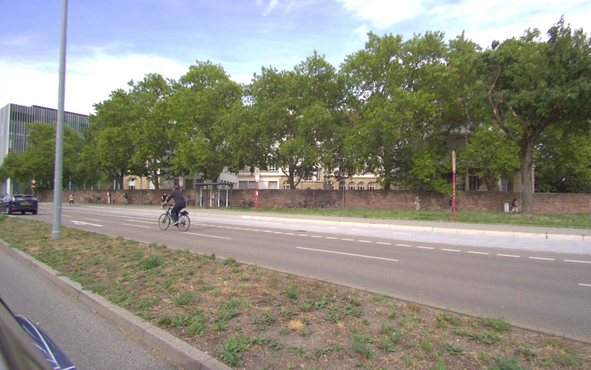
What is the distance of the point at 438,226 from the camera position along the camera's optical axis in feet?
48.9

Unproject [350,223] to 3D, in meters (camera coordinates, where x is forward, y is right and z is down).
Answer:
(17.23, 3.03, 2.04)

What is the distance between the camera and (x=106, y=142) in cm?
3727

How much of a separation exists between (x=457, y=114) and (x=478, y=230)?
29.2m

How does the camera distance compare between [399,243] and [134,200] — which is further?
[134,200]

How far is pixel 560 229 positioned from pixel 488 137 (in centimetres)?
1861

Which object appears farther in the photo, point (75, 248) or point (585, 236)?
point (585, 236)

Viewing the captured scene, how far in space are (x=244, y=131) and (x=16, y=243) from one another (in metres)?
24.6

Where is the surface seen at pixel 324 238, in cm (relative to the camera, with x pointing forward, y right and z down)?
(1240, 115, 204)

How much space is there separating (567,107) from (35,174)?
7348cm

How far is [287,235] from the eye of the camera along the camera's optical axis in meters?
13.6

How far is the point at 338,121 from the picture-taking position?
37733 millimetres

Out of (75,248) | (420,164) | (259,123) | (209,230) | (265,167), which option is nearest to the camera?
(75,248)

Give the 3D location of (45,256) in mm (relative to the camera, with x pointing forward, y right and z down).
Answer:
(7142, -5666, 1576)

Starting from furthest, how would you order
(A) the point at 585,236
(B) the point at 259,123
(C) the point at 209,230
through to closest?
(B) the point at 259,123
(C) the point at 209,230
(A) the point at 585,236

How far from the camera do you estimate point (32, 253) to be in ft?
24.3

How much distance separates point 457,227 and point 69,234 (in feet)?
50.5

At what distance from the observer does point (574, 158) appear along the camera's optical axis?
30786 mm

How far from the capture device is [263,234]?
13.8m

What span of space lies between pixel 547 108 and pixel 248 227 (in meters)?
16.4

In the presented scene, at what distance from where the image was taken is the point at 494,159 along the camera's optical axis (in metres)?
30.0

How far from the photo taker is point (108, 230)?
13823mm
